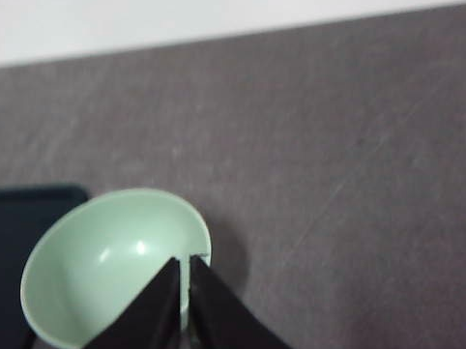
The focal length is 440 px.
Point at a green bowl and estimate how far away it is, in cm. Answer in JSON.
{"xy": [102, 251], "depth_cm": 37.5}
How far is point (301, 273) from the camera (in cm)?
33.4
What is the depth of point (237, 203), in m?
0.402
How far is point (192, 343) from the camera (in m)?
0.110
